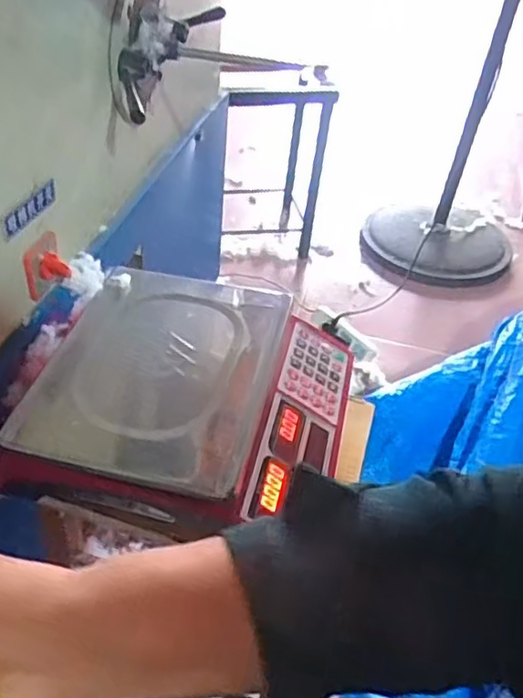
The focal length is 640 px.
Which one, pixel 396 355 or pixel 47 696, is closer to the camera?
pixel 47 696

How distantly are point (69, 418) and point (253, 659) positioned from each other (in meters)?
0.373

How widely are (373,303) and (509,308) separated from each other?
367 mm

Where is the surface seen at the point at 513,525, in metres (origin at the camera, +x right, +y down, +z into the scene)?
(0.107, 0.075, 0.286)

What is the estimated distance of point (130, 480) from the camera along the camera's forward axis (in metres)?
0.564

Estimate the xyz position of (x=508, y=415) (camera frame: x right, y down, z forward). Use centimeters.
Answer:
(43.5, 11.4, 117.0)

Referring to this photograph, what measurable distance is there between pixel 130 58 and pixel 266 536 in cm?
64.4

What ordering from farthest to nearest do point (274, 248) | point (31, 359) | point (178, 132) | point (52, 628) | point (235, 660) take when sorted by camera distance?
point (274, 248) > point (178, 132) > point (31, 359) > point (235, 660) > point (52, 628)

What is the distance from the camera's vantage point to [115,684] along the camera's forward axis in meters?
0.265

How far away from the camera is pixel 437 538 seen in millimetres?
294

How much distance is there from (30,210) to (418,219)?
1437 mm

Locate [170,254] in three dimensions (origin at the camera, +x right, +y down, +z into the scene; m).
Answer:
(-0.225, -0.233, 1.548)

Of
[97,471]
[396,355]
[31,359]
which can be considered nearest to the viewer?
[97,471]

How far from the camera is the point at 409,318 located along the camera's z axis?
1.612 m

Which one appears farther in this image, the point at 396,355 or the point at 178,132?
the point at 396,355

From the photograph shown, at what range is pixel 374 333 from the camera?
156.3 cm

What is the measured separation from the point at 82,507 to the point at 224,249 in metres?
1.233

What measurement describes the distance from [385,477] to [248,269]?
0.712 meters

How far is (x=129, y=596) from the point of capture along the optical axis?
26.0 cm

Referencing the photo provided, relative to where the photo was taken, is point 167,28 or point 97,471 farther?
point 167,28

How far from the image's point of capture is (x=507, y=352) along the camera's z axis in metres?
1.326

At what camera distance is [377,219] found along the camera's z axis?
1.856 m

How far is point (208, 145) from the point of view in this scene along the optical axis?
1.346 metres
